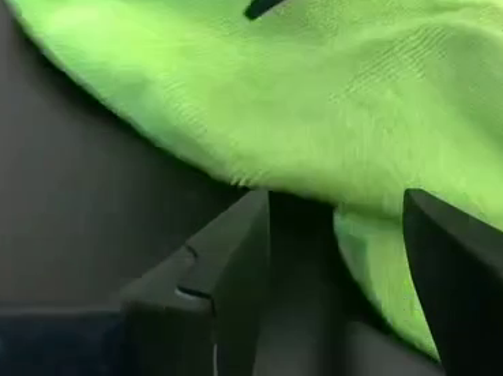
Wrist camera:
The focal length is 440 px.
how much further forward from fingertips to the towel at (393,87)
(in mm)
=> It's 40 millimeters.
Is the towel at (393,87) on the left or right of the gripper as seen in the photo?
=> Right, as far as I can tell.
